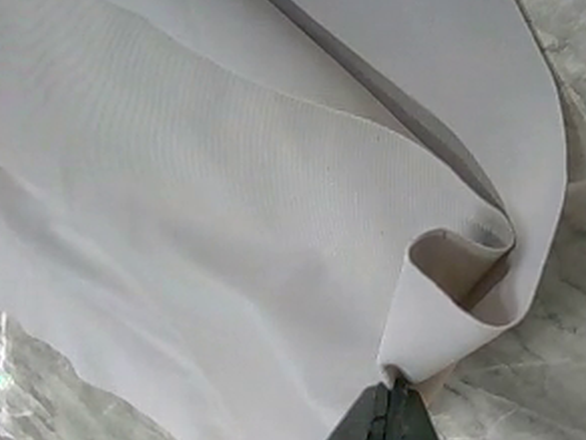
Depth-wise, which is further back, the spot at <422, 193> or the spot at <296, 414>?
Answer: spot at <296, 414>
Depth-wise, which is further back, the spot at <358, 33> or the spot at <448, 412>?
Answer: spot at <448, 412>
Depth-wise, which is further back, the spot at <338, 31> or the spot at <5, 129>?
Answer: spot at <5, 129>
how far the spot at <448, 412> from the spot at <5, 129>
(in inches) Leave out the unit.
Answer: 5.1
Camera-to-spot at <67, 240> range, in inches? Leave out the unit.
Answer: 8.7
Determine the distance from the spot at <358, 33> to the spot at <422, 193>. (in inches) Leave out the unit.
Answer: 1.1
